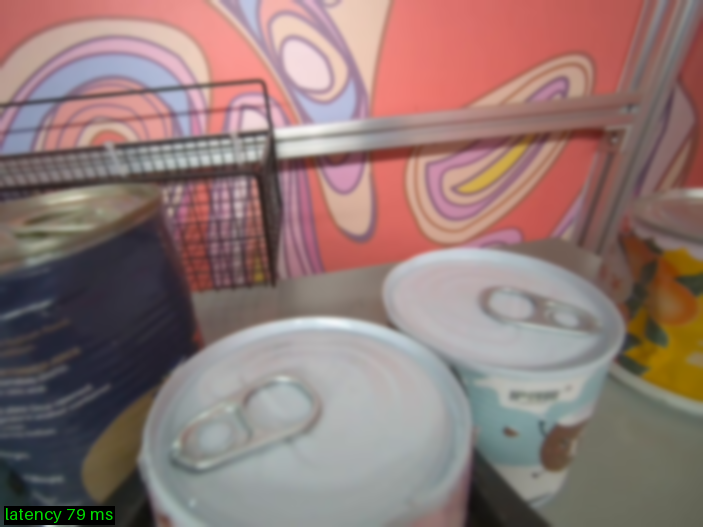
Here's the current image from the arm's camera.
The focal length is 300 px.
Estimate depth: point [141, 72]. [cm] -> About 30.5 cm.
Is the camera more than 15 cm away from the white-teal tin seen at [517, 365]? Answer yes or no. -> No.
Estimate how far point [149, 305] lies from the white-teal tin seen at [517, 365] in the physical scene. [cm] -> About 10.9 cm.
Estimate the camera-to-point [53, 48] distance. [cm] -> About 28.0 cm.
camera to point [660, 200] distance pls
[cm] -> About 15.7 cm.
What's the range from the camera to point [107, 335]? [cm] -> About 7.4 cm.
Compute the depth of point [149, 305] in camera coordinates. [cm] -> About 8.3 cm.
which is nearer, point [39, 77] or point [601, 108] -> Point [39, 77].
